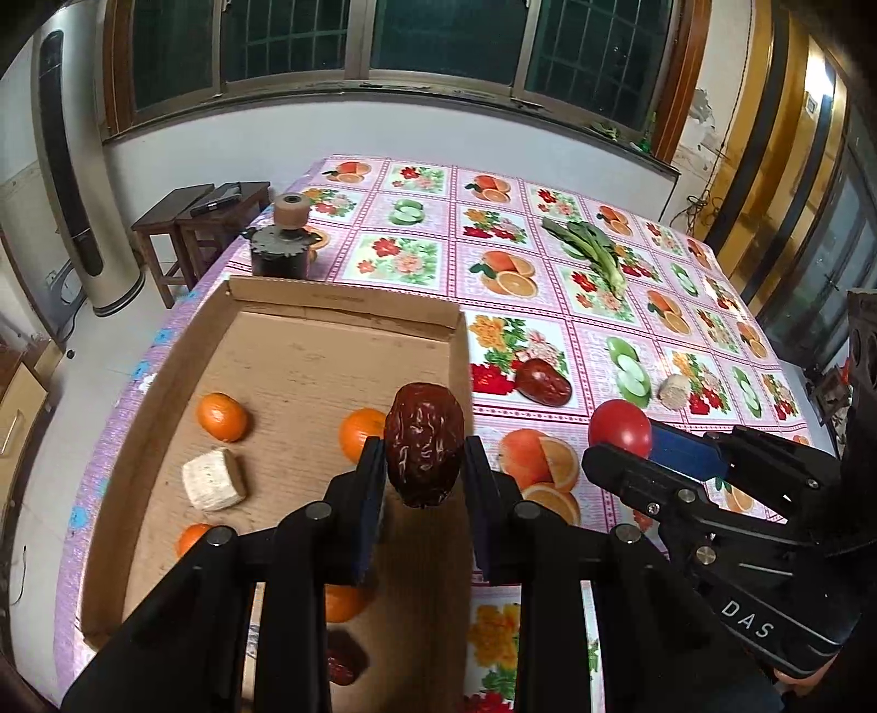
Measured along its longest side, the wrinkled dark red date is about 45 mm.
The true width of the wrinkled dark red date is 27 mm.
Of the wrinkled dark red date and the leafy green vegetable, the one with the larger depth is the leafy green vegetable.
The Euclidean distance from the cardboard box at (351,307) to the wrinkled dark red date at (423,442) measures 182 mm.
Comparing the fruit-print tablecloth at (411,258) with the pale chunk, the nearer to the camera is the pale chunk.
The actual distance between the pale chunk at (673,391) and the fruit-print tablecloth is close to 307 mm.
